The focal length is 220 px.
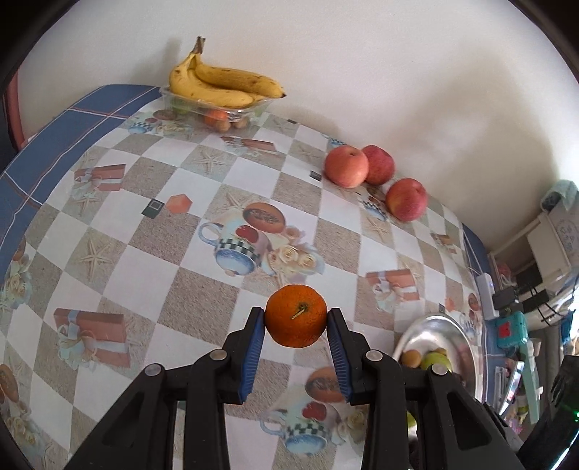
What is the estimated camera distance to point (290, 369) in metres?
0.194

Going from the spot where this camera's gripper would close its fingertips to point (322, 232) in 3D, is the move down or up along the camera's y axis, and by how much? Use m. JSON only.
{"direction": "up", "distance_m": 0.063}

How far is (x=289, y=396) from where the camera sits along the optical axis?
7.07 inches

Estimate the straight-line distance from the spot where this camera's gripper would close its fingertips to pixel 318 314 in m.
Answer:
0.021

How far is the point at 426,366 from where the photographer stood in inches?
8.71

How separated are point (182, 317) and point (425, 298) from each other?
1.085ft

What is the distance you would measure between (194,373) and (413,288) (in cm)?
31.8

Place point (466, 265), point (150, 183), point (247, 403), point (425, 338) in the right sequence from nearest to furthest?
1. point (247, 403)
2. point (150, 183)
3. point (425, 338)
4. point (466, 265)

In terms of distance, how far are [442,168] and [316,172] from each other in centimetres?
34.2

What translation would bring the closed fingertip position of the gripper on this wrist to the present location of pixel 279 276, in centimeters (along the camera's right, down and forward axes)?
(-1.5, -1.1, 10.7)

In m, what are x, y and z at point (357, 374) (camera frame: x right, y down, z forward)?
(0.023, 0.043, 0.068)

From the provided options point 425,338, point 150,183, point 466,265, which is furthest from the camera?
point 466,265

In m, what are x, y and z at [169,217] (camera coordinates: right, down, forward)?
(-0.139, -0.042, 0.219)

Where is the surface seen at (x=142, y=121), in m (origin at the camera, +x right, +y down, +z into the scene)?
(-0.267, -0.236, 0.274)

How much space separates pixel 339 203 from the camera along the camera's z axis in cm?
32.4

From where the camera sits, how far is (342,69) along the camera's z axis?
0.308 meters

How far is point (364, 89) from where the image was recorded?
1.095ft

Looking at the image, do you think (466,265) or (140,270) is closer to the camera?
(140,270)

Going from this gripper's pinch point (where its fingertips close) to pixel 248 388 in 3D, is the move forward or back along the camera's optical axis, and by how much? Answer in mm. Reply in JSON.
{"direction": "back", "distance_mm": 60}

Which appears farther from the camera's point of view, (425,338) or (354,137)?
(354,137)

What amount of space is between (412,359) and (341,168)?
28.7cm

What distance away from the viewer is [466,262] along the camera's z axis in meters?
0.428

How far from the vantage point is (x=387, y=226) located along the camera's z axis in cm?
34.2

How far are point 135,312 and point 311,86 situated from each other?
1.529 ft

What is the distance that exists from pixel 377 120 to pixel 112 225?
494mm

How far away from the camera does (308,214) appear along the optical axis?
0.288 meters

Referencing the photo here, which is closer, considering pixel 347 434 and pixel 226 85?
pixel 347 434
